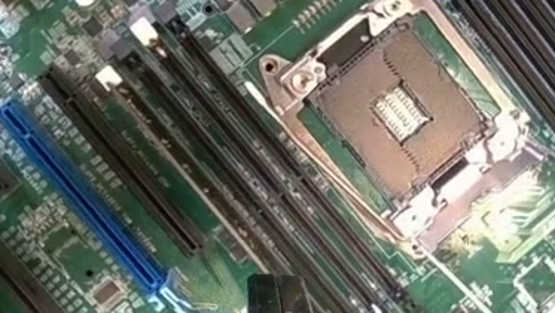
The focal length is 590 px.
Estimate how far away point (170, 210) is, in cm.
22.1
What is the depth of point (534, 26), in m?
0.23
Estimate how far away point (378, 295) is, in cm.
23.3
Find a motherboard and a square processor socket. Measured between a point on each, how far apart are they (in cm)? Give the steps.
Motherboard: at (197, 90), depth ≈ 22.4 cm
Square processor socket: at (392, 102), depth ≈ 23.2 cm
Gap across the image ≈ 7.7 cm
Depth gap = 23.2 − 22.4 = 0.8 cm
Total distance = √(gap across the image² + depth gap²) = √(7.7² + 0.8²) = 7.7 cm
